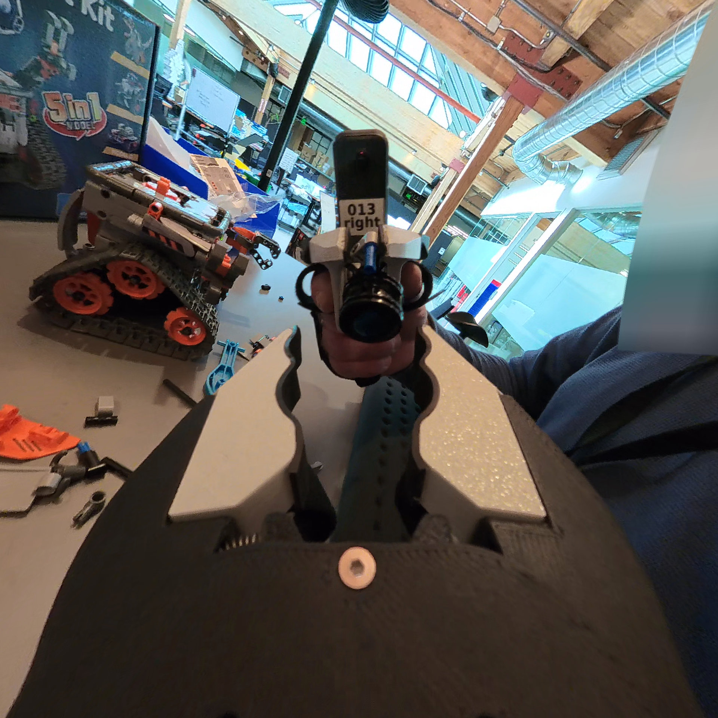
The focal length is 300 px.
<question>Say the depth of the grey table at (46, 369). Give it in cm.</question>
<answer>Estimated at 20.7cm.</answer>
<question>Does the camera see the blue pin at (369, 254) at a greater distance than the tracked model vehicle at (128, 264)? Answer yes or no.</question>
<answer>no</answer>
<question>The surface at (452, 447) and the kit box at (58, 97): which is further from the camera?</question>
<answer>The kit box at (58, 97) is further away.</answer>
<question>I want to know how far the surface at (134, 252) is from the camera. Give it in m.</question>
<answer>Approximately 0.229m.</answer>
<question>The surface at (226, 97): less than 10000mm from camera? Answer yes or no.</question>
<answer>yes</answer>
